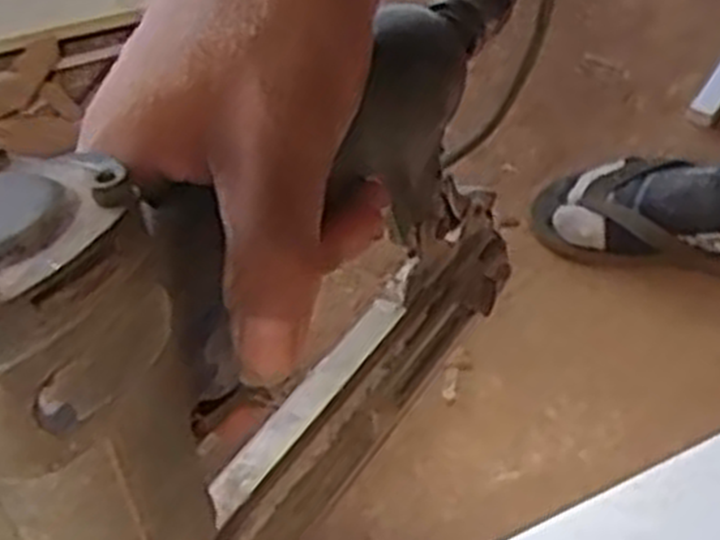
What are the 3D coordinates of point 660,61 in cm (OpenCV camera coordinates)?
(29.1, -20.1, 100.2)

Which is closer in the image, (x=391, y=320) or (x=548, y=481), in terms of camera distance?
(x=391, y=320)

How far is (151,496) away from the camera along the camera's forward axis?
22.3 centimetres

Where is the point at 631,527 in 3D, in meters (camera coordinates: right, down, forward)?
(0.187, 0.177, 0.702)

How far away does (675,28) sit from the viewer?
40.83 inches

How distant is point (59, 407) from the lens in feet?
0.636

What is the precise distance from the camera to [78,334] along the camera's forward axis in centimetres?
19.3

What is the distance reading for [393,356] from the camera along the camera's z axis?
346 mm

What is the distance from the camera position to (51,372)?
19.0 centimetres

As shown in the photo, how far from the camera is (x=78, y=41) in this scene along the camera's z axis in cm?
120.6

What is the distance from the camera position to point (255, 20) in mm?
236

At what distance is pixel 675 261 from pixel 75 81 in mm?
683

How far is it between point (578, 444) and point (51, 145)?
652mm

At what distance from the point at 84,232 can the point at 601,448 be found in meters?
0.633

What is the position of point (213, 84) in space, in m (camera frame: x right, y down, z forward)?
(-0.034, -0.043, 0.238)

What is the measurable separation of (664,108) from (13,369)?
0.879 meters

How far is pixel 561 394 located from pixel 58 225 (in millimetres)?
650

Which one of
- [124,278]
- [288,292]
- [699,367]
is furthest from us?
[699,367]

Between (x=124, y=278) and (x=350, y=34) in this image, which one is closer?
(x=124, y=278)

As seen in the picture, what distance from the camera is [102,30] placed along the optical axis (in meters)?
1.218

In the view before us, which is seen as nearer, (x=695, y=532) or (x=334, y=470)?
(x=334, y=470)

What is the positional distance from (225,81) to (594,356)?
63.1 centimetres

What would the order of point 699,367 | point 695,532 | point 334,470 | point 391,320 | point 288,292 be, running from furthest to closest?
point 699,367 > point 695,532 > point 391,320 > point 334,470 > point 288,292
